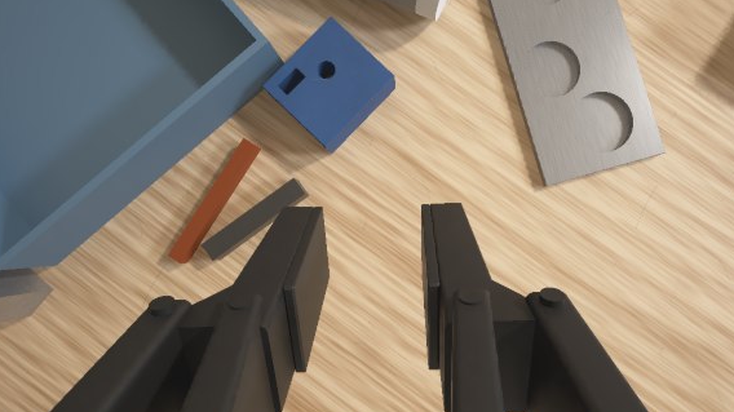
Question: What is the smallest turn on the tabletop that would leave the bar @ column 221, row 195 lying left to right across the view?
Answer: roughly 58°

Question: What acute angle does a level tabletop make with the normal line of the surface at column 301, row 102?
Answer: roughly 90°

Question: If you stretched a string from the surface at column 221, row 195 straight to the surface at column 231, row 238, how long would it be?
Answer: roughly 3.2 centimeters

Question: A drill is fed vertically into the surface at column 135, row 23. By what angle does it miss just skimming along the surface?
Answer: roughly 90°

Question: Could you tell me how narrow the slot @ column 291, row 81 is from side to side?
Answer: roughly 1.0 centimeters

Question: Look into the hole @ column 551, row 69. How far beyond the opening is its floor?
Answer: roughly 0.6 centimeters

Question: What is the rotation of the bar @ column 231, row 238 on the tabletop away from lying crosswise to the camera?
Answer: roughly 36°

